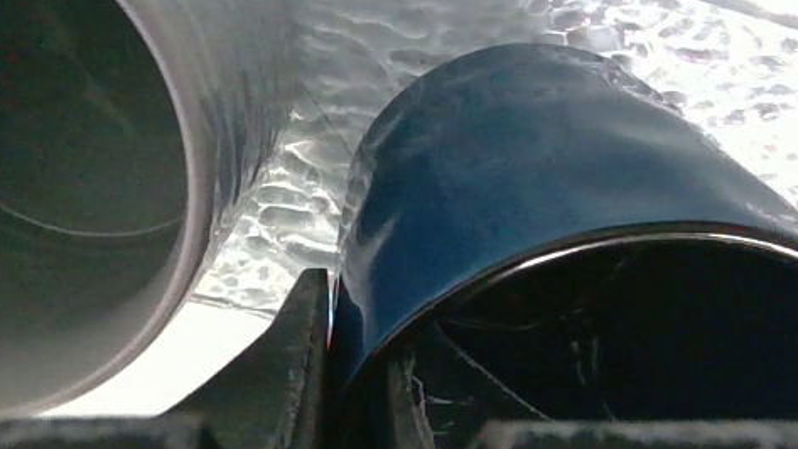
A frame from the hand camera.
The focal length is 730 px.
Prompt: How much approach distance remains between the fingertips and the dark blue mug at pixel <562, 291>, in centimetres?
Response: Estimated 1.6 centimetres.

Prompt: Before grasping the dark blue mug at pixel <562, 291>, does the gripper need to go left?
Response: no

